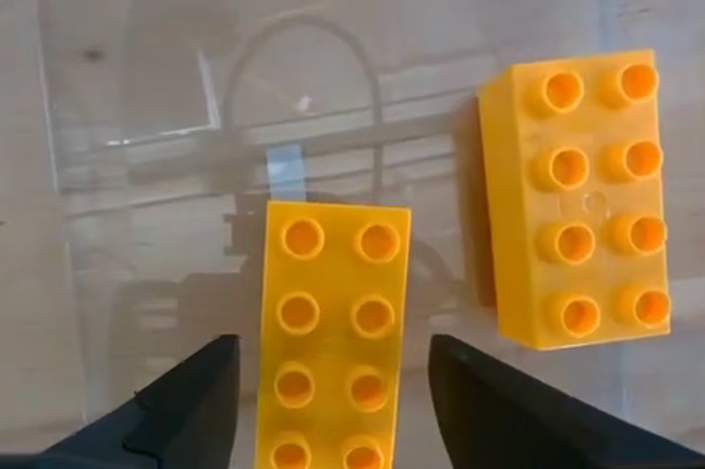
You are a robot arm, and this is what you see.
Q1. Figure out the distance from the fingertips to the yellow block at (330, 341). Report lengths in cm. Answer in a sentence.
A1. Measured from the fingertips, the yellow block at (330, 341) is 0.5 centimetres away.

